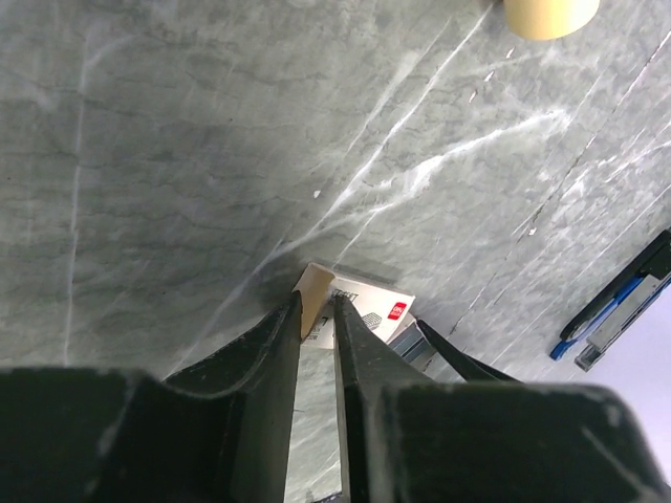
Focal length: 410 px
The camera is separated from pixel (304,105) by 11 cm.
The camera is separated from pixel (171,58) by 9 cm.
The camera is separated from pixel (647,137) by 26 cm.
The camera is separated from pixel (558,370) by 55 cm.
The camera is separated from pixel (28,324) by 10 cm.
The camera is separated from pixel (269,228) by 13 cm.
